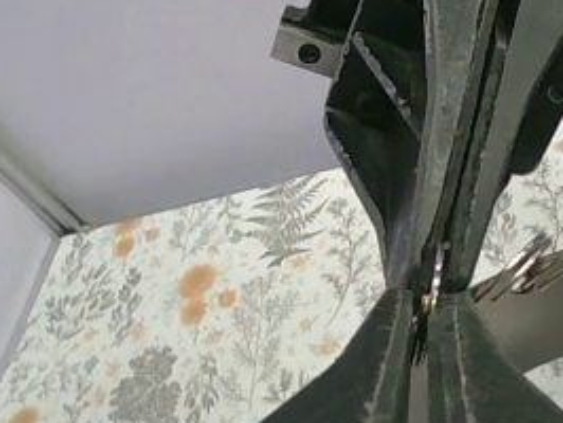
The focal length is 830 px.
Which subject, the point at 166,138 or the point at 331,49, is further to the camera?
the point at 166,138

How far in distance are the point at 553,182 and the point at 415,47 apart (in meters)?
0.581

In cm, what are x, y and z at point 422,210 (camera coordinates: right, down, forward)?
(2.6, 0.0, 15.1)

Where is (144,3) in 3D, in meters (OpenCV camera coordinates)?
(-0.130, -0.205, 0.846)

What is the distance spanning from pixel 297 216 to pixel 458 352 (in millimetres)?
775

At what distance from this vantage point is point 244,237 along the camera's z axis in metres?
0.899

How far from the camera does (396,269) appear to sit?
0.509 feet

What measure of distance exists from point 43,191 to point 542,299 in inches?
38.97

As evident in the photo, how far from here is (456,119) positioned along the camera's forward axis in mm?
155

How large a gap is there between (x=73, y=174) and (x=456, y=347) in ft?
3.242

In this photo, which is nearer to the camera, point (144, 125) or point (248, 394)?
point (248, 394)

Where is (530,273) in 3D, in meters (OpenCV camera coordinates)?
(0.046, 0.012, 0.148)

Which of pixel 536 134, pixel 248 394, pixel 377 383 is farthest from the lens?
pixel 248 394

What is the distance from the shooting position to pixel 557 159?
0.751 metres

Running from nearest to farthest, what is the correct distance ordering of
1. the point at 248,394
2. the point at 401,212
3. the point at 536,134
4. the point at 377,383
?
1. the point at 377,383
2. the point at 401,212
3. the point at 536,134
4. the point at 248,394

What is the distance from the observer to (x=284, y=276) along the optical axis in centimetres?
83.2

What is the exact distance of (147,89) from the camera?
0.934 m

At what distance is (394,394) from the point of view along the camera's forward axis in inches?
3.71

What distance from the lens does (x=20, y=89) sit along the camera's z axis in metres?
0.965

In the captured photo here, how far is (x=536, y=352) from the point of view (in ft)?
0.504

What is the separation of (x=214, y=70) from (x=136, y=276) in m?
0.242

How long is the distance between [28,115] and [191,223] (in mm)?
222

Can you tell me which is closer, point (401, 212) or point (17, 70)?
point (401, 212)
